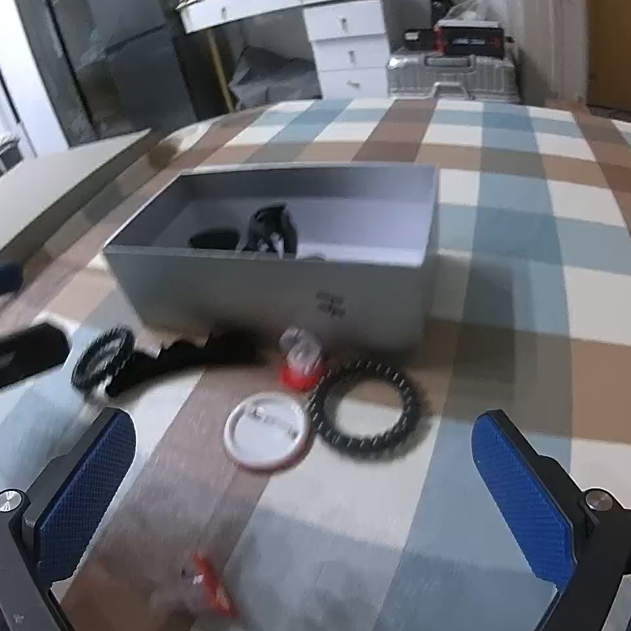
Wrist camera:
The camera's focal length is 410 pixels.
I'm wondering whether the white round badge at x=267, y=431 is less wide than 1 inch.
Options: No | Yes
No
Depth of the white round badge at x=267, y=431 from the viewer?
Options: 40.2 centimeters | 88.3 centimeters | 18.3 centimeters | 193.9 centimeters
18.3 centimeters
